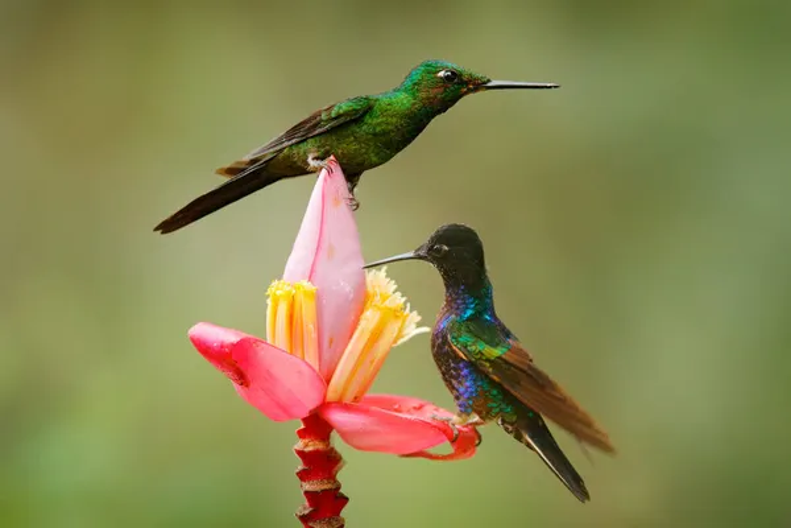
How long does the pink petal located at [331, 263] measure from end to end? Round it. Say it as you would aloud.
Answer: seven centimetres
